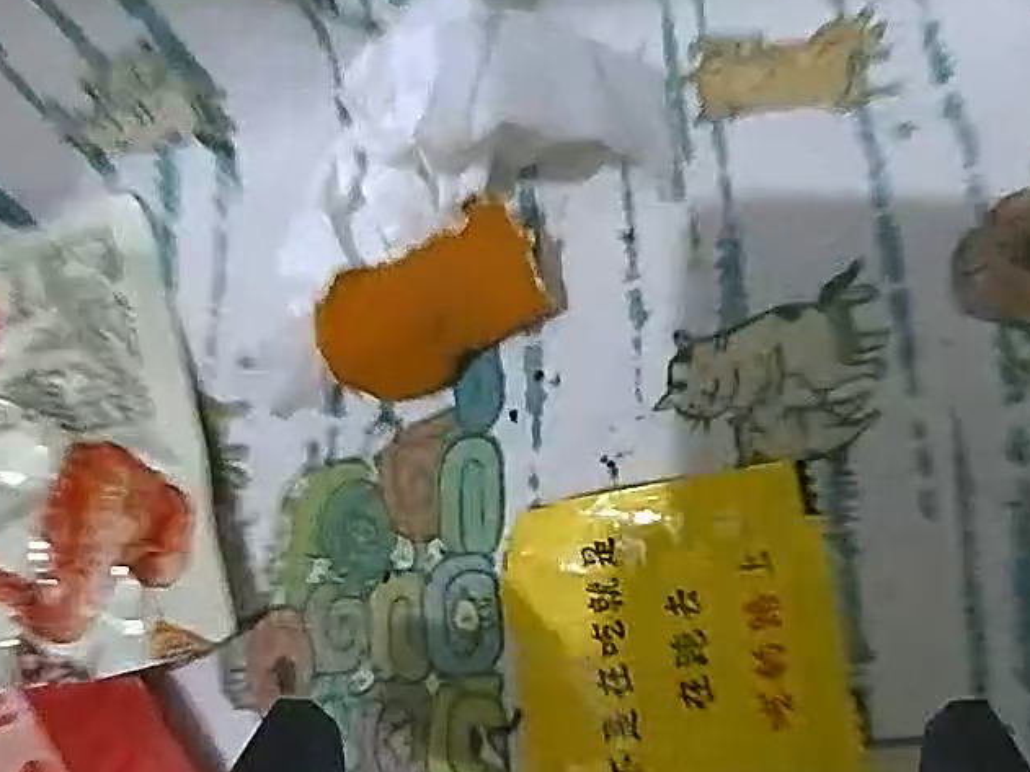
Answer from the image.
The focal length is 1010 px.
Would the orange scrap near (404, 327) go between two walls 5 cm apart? yes
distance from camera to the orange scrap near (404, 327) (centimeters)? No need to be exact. 18 cm
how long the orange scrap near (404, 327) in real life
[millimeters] 44 mm
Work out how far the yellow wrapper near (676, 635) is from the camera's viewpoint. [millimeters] 171 mm
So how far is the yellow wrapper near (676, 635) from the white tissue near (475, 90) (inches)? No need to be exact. 4 in
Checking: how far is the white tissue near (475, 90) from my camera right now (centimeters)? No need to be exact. 17 cm
